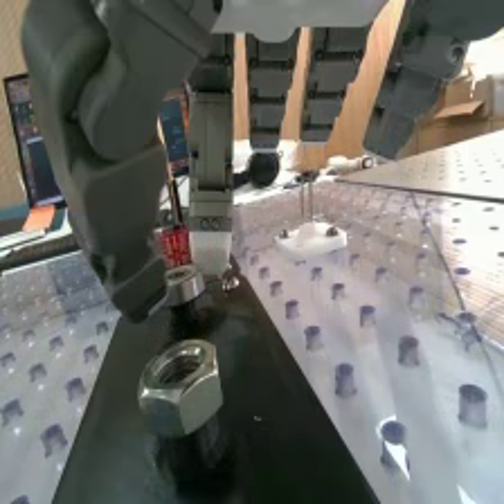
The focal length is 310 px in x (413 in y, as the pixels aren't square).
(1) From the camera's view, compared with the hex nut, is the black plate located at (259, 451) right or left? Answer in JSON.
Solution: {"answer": "right"}
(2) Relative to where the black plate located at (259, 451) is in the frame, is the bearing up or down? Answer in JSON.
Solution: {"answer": "up"}
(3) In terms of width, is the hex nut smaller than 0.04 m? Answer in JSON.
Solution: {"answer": true}
